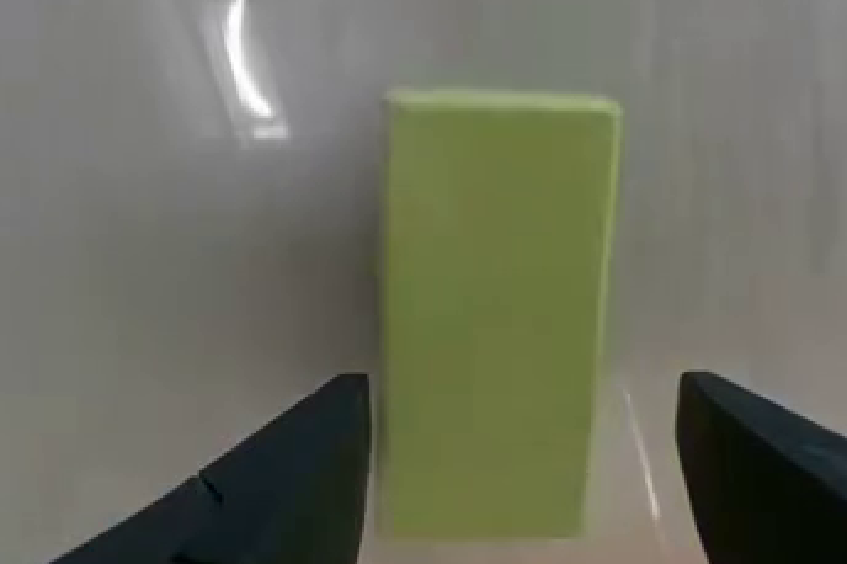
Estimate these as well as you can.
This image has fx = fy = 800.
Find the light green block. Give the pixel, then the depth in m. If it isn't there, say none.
[498, 306], 0.11 m
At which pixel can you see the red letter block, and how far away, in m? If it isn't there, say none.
none
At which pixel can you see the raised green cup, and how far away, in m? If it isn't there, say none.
none
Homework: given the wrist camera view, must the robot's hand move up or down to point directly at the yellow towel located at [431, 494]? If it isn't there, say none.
none
